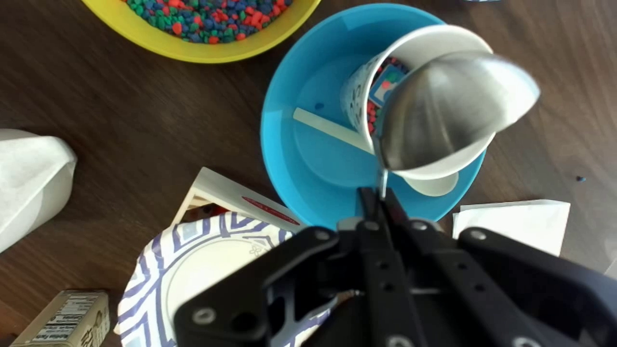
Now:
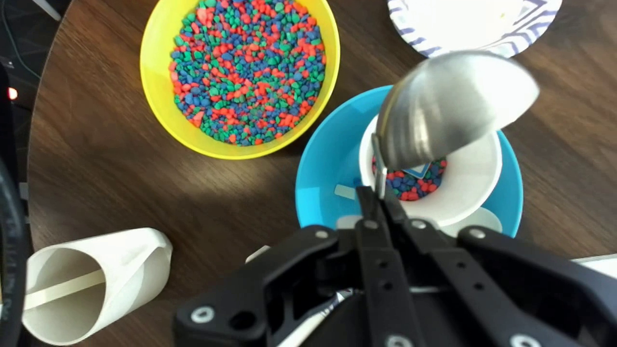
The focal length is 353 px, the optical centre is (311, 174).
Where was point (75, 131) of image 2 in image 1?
out of view
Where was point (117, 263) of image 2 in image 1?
[6, 184]
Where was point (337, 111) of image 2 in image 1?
[326, 22]
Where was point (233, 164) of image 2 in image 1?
[168, 61]
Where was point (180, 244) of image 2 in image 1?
[86, 155]
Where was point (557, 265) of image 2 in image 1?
on the gripper
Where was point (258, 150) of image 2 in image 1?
[212, 53]
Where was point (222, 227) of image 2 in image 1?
[147, 139]
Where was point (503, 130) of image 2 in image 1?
hidden
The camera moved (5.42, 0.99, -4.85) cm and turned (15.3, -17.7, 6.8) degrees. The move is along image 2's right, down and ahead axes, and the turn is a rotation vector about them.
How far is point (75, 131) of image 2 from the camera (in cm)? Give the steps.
Same point in image 1: out of view, so can't triangulate
Depth by eye ≈ 39.3 cm
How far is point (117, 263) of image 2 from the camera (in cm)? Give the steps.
Same point in image 1: (6, 184)
Lens distortion: small
Without the rotation = (6, 184) rotated by (-15.3, 17.7, -6.8) degrees = (158, 297)
Disparity in x = 158 − 117 = 41 px
Pixels from centre = 158 − 311 = -153 px
Depth = (focal length × move right − pixels from centre × move ahead) ÷ disparity = (353 × 5.42 − (-153) × (-4.85)) ÷ 41 = (1913.26 − 742.05) ÷ 41 = 1171.21 ÷ 41 = 28.6 cm
